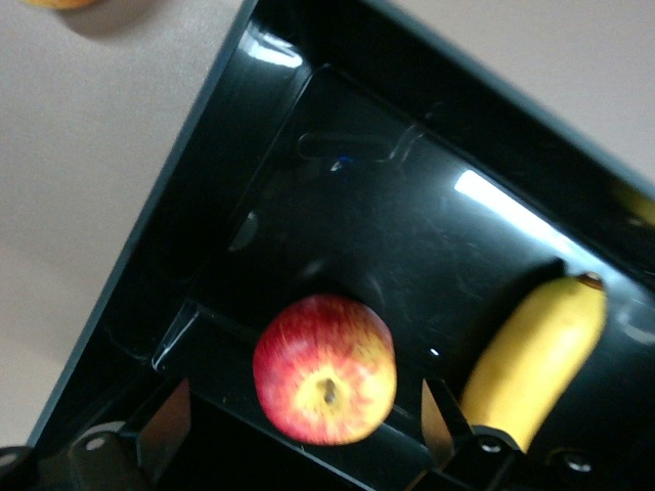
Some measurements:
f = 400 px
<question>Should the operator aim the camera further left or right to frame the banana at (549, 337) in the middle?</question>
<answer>right</answer>
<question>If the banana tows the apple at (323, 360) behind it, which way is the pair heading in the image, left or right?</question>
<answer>right</answer>
